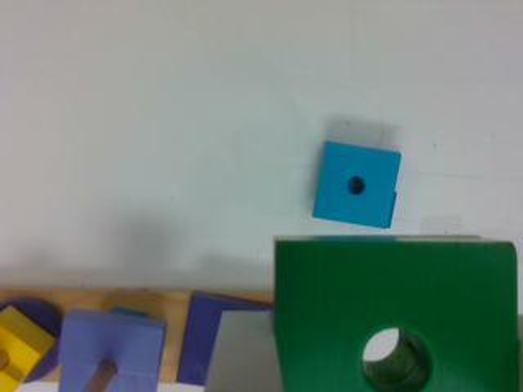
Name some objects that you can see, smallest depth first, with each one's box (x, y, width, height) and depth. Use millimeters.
1. blue square block: [59, 309, 108, 83]; 385 mm
2. yellow block: [0, 307, 56, 85]; 403 mm
3. purple block: [0, 297, 62, 87]; 435 mm
4. purple block: [177, 292, 96, 93]; 444 mm
5. wooden board: [0, 289, 273, 95]; 458 mm
6. blue square block: [312, 142, 88, 87]; 461 mm

